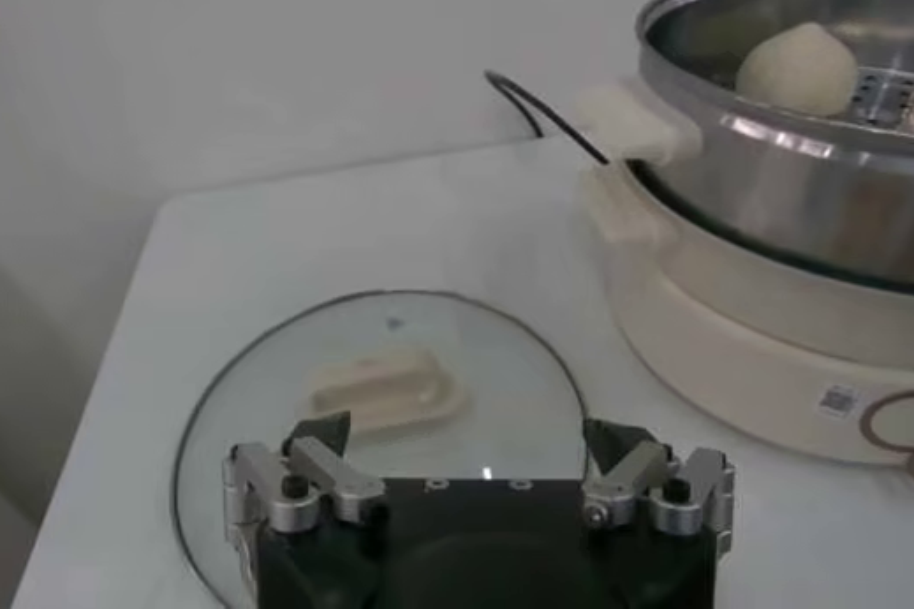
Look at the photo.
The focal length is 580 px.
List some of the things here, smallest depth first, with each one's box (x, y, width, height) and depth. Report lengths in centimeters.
1. glass pot lid: [173, 290, 413, 317], 37.7 cm
2. white steamed bun: [736, 23, 122, 93], 37.8 cm
3. black power cord: [484, 70, 125, 95], 63.6 cm

